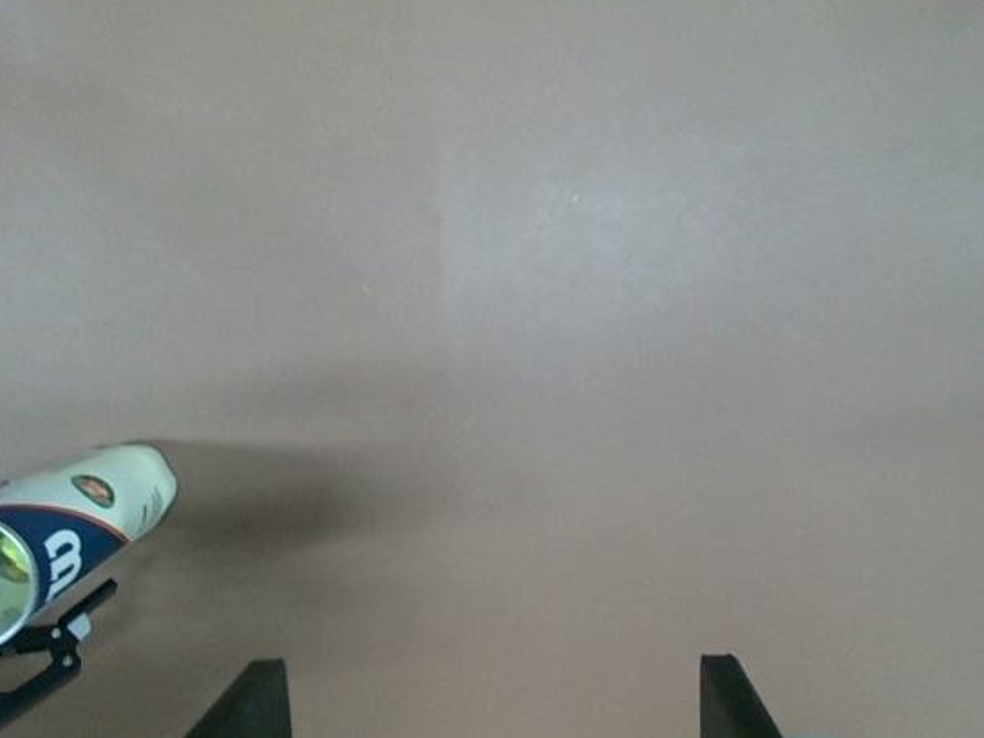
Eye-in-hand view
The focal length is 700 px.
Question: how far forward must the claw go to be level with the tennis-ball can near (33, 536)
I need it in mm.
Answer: 206 mm or so.

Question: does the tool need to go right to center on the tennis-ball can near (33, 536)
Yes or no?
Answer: no

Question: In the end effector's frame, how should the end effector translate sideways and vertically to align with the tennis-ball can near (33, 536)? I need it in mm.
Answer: You'd move 258 mm left and 30 mm down.

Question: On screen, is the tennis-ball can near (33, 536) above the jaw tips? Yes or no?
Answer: Yes.

